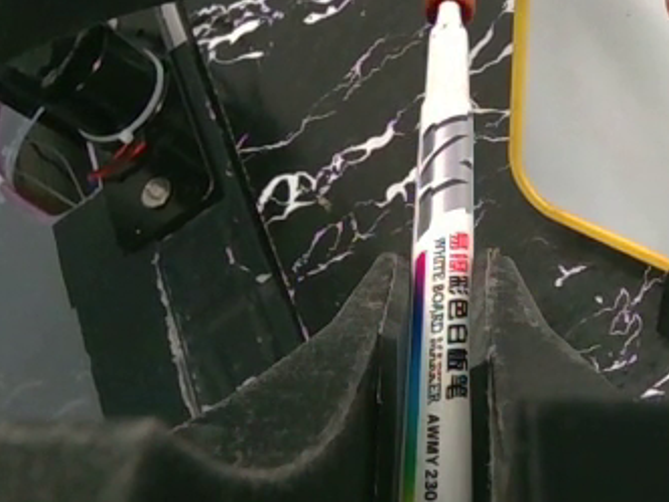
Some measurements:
Operator: For this image, determine the depth of the spot at pixel <359, 236>.
Robot: 46.0 cm
Operator: Estimate, in the real 3D scene, the distance from the spot at pixel <351, 392> to the spot at pixel <359, 236>.
Robot: 37.2 cm
Operator: what is the distance from camera to the spot at pixel <89, 109> minus the distance to the spot at pixel <305, 414>
Robot: 42.7 cm
Operator: How far does the spot at pixel <7, 319> lie from the point of view of this shot?
Robot: 57.0 cm
Operator: Estimate the distance that separates the spot at pixel <305, 414> and the spot at pixel <438, 45>.
Robot: 10.8 cm
Operator: Compare the spot at pixel <351, 392> with the spot at pixel <462, 79>: which one is closer to the camera?
Robot: the spot at pixel <351, 392>
Operator: What's the distance from my viewpoint to the spot at pixel <438, 45>?
Robot: 17.2 cm
